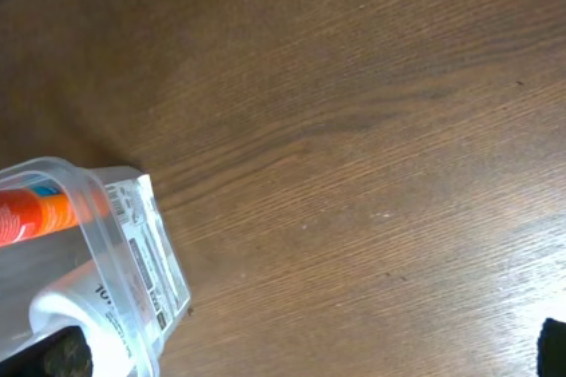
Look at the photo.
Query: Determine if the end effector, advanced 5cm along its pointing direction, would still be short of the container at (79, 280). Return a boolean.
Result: true
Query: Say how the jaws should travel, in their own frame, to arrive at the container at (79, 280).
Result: left 11.7cm, down 6.8cm, forward 11.8cm
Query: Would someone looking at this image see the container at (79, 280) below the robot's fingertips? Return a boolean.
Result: false
